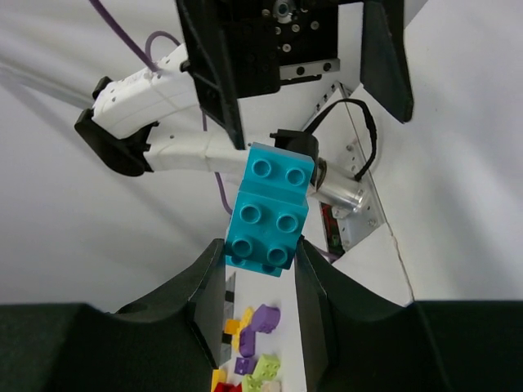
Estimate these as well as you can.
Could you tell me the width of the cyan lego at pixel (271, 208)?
I'd say 3.0 centimetres.
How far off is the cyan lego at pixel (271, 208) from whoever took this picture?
The depth is 13.8 centimetres.
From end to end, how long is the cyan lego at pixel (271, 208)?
Maybe 5.8 centimetres.
